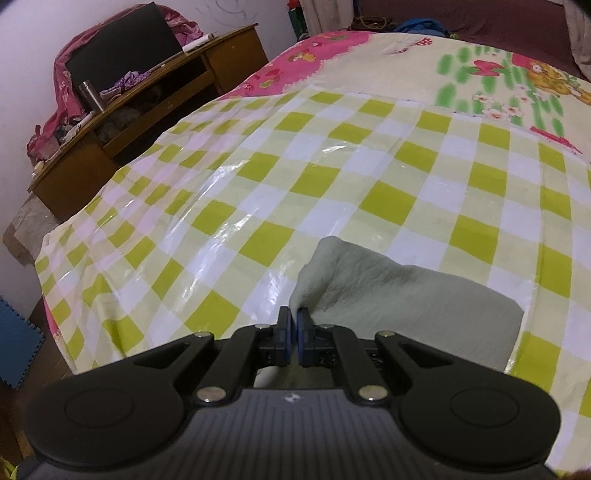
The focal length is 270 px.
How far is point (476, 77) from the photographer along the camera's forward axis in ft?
1.469

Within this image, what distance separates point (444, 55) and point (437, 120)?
1.440 ft

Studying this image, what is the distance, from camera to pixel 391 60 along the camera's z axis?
1.916 feet

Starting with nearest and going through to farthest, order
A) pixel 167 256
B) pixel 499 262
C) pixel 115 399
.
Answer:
pixel 115 399
pixel 499 262
pixel 167 256

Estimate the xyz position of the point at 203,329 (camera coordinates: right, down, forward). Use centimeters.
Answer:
(-9.5, 9.1, 29.1)

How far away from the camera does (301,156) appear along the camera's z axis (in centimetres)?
39.4

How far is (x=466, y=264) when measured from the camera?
0.767ft

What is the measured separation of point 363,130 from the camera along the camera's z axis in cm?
39.4

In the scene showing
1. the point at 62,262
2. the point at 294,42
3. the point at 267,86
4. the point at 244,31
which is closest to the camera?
the point at 62,262

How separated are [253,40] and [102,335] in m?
1.455

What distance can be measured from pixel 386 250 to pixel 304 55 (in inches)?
33.99

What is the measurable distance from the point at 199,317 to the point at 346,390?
275mm

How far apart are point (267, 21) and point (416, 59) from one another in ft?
5.437

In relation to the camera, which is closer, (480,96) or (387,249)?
(387,249)

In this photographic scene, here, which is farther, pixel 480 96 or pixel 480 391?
pixel 480 96

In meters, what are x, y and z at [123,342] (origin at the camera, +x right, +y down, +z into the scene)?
(-0.226, 0.127, 0.312)

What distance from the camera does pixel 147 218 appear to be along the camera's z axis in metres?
0.471

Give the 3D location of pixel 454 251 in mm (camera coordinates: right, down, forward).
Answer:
(169, 2, 245)

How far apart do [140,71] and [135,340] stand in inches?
54.70

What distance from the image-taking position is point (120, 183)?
590mm

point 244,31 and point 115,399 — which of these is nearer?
point 115,399

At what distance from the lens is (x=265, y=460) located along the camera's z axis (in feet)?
0.123

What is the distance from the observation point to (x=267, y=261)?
0.313 metres
